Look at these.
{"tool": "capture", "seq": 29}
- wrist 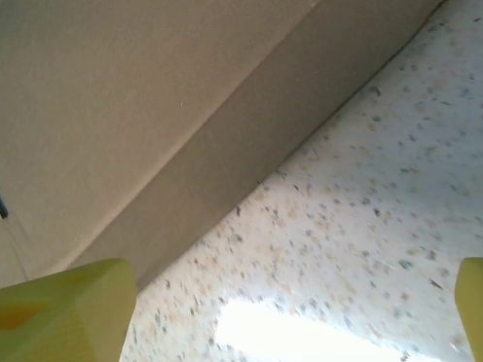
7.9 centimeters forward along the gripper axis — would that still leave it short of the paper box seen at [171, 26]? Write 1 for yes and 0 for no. 1
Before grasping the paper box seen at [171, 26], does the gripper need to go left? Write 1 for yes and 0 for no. 1
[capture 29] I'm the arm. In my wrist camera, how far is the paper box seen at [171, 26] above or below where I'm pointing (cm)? up 3.8 centimeters
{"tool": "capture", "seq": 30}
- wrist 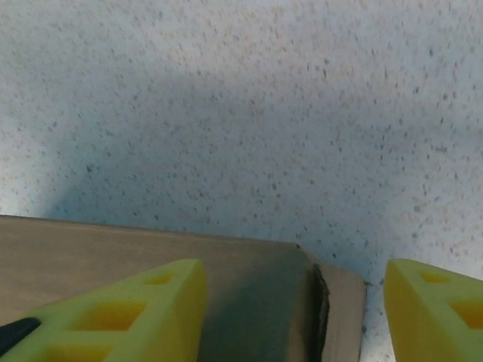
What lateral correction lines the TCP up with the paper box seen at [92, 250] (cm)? left 6.6 centimeters
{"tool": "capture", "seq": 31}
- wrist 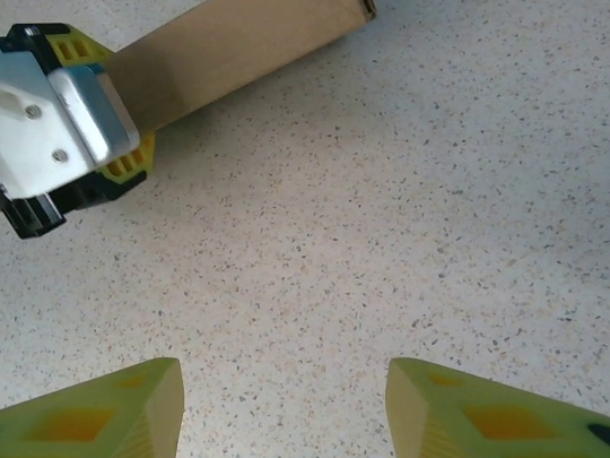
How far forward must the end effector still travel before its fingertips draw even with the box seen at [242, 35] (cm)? roughly 21.6 centimeters
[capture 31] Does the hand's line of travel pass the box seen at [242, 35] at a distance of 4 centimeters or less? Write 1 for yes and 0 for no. 0
